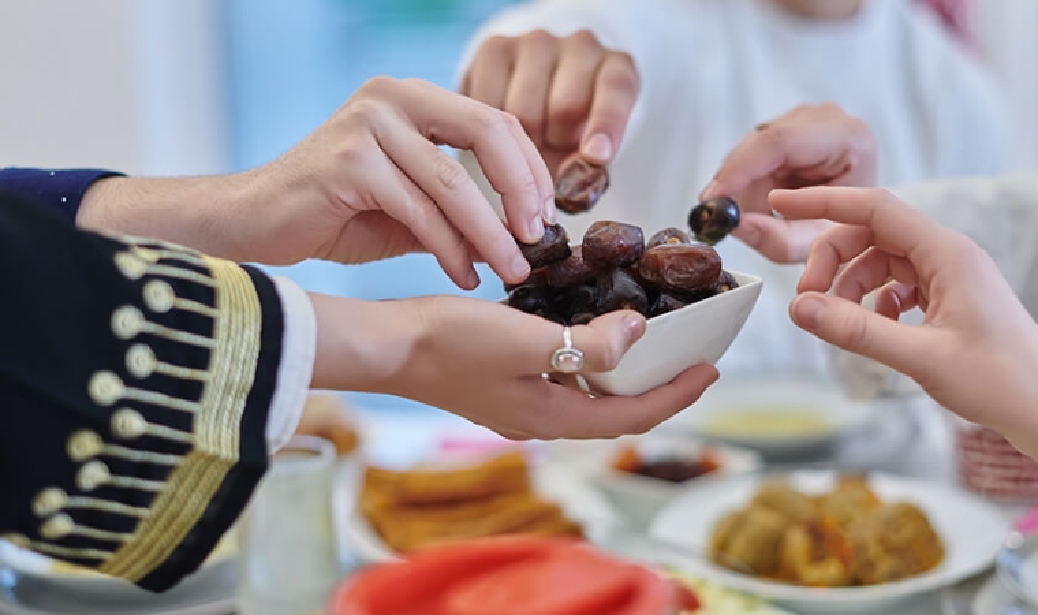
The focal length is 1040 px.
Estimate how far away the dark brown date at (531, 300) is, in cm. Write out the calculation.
Edge pixels: (507, 297), (551, 306)
Real span ~ 2.7 cm
Apparent span = sqrt((551 - 507)**2 + (306 - 297)**2) = 45 px
Distance = focal length * real span / apparent span = 1040 * 2.7 / 45 = 62.4 cm
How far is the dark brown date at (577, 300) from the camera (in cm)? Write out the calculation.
Edge pixels: (553, 301), (595, 301)
Real span ~ 2.5 cm
Apparent span = 595 - 553 = 42 px
Distance = focal length * real span / apparent span = 1040 * 2.5 / 42 = 61.9 cm
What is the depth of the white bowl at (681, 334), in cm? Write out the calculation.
Edge pixels: (585, 389), (763, 285)
Real span ~ 12.1 cm
Apparent span = sqrt((763 - 585)**2 + (389 - 285)**2) = 206 px
Distance = focal length * real span / apparent span = 1040 * 12.1 / 206 = 61.1 cm
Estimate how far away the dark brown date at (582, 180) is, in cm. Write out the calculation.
Edge pixels: (577, 154), (577, 214)
Real span ~ 4.7 cm
Apparent span = 214 - 154 = 60 px
Distance = focal length * real span / apparent span = 1040 * 4.7 / 60 = 81.5 cm
